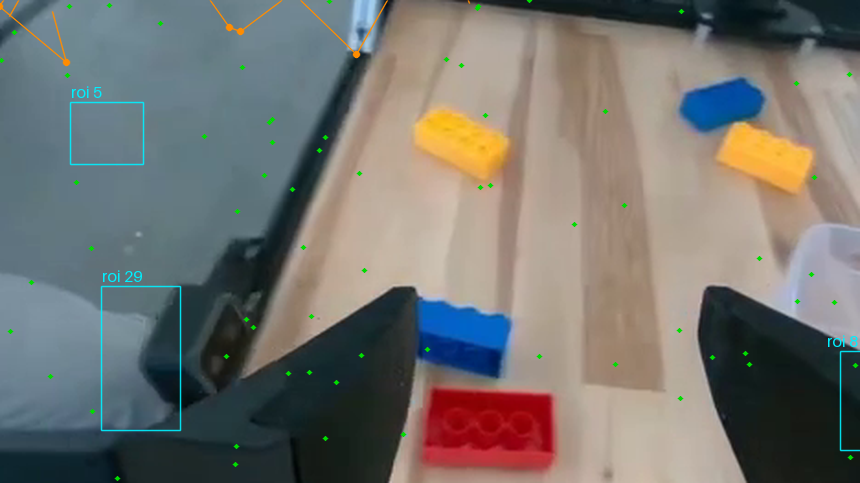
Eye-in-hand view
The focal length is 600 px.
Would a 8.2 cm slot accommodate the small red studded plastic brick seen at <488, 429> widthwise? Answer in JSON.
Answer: {"estimate": true}
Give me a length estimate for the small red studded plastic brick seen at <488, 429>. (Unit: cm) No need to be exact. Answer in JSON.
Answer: {"estimate_cm": 6}
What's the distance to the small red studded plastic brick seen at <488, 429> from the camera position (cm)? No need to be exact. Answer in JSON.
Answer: {"estimate_cm": 29}
